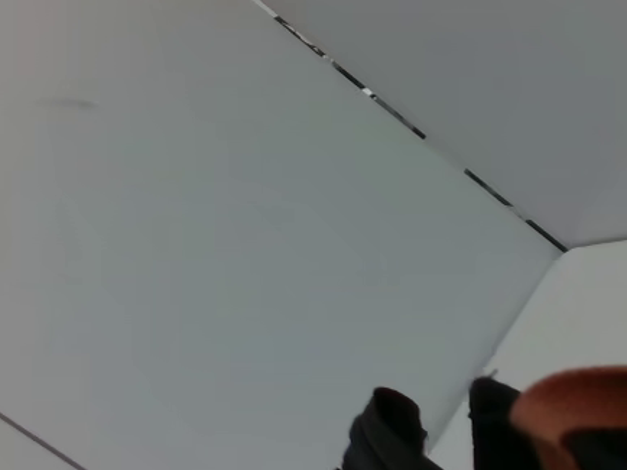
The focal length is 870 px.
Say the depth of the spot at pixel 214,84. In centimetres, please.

Roughly 74.1 centimetres.

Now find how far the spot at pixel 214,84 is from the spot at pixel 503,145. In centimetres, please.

Roughly 24.5 centimetres.

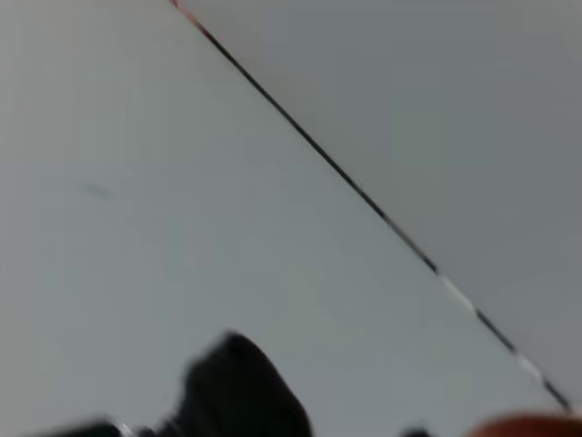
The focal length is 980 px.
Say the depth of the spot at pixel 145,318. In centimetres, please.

Roughly 79.7 centimetres.

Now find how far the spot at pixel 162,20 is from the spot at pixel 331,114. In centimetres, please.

Roughly 17.2 centimetres.

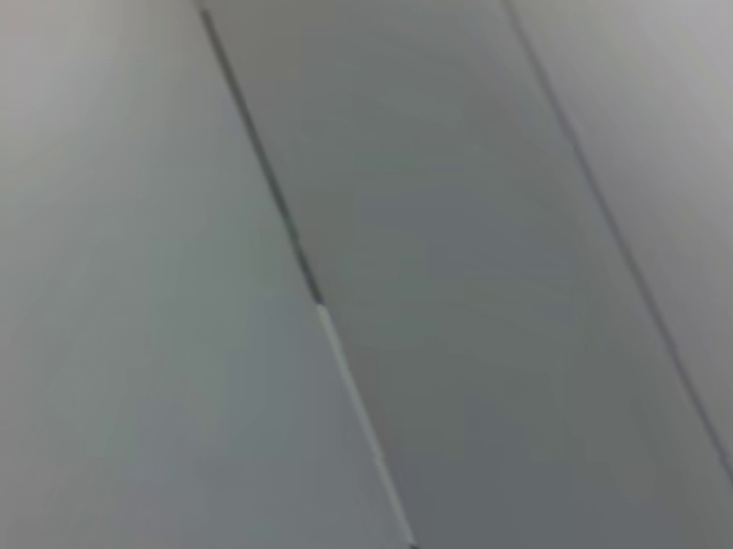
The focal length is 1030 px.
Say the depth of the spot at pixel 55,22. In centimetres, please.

Roughly 101.4 centimetres.

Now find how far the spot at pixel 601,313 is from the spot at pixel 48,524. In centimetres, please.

Roughly 47.2 centimetres.

